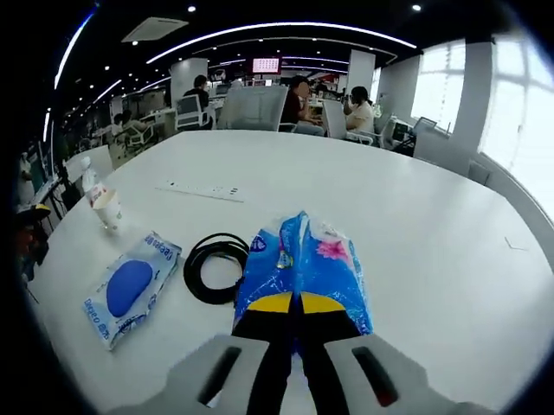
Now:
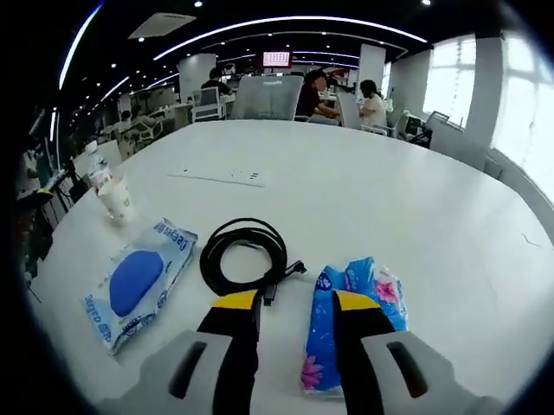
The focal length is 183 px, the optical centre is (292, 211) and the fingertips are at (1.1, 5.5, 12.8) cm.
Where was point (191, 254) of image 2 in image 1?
[176, 264]
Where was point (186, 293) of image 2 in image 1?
[172, 296]
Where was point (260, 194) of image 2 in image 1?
[238, 210]
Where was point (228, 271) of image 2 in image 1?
[206, 279]
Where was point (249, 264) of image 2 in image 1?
[224, 273]
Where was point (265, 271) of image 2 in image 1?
[236, 279]
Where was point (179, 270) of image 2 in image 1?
[166, 277]
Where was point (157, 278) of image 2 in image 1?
[147, 284]
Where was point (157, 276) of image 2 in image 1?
[147, 282]
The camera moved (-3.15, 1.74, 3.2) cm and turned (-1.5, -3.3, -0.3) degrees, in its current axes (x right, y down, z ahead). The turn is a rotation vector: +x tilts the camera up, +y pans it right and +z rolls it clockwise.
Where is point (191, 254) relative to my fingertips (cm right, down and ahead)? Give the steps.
Same point in image 1: (176, 264)
Lens distortion: too large to triangulate
Estimated depth ≈ 21.5 cm
Right of the camera ≈ -13.6 cm
Down from the camera ≈ 5.9 cm
Offset = (right, down, depth) - fingertips = (-13.6, 5.9, 21.5) - (1.1, 5.5, 12.8) = (-14.7, 0.4, 8.7) cm
Is that point where the fingertips would close? no
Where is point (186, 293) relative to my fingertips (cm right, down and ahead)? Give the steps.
Same point in image 1: (172, 296)
Lens distortion: too large to triangulate
Estimated depth ≈ 17.9 cm
Right of the camera ≈ -12.9 cm
Down from the camera ≈ 10.1 cm
Offset = (right, down, depth) - fingertips = (-12.9, 10.1, 17.9) - (1.1, 5.5, 12.8) = (-14.0, 4.6, 5.1) cm
Is that point where the fingertips would close? no
